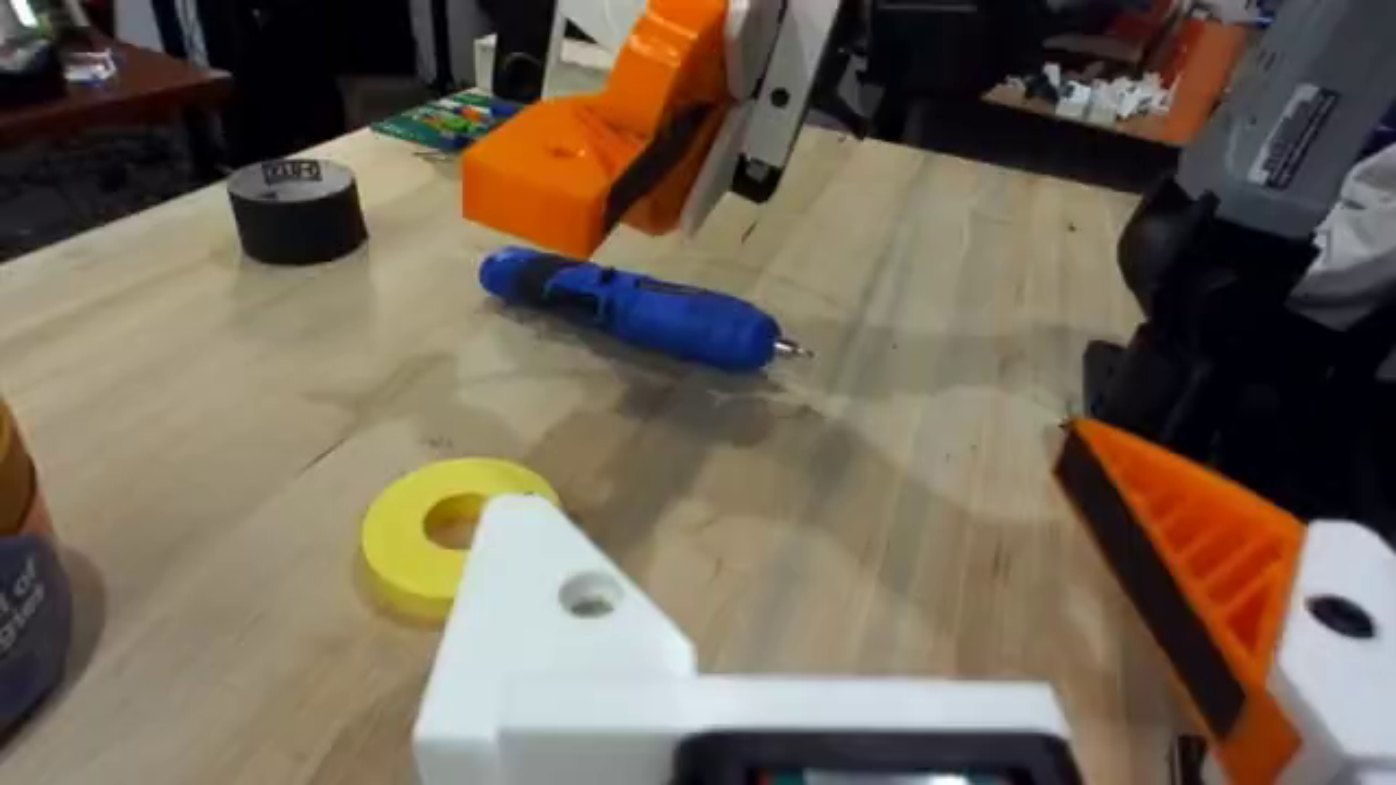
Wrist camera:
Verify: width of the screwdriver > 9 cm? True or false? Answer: false
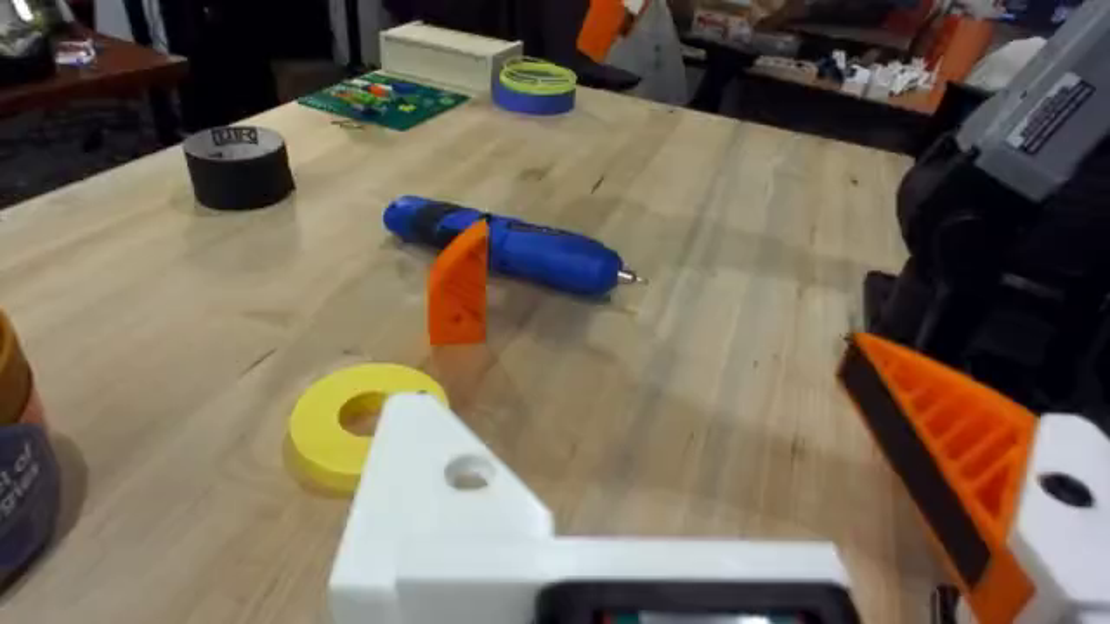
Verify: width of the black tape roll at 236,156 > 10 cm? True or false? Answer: false
